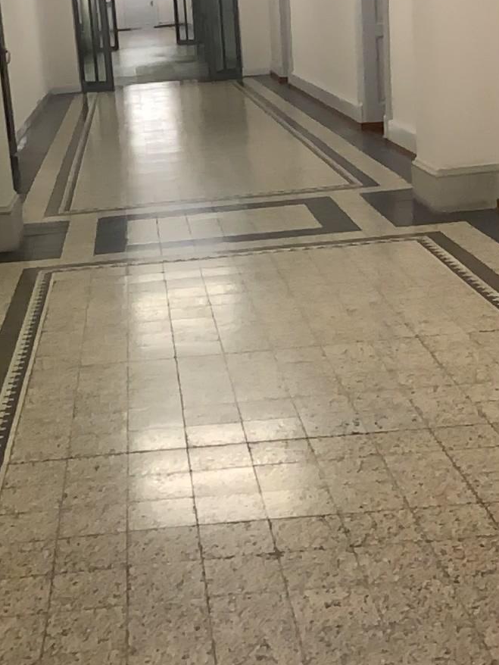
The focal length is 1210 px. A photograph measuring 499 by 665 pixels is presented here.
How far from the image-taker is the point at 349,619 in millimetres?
2919

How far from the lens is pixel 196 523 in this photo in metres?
3.46

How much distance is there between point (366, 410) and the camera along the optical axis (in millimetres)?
4259

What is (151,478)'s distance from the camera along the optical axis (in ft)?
12.4

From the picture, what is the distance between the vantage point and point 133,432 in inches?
164
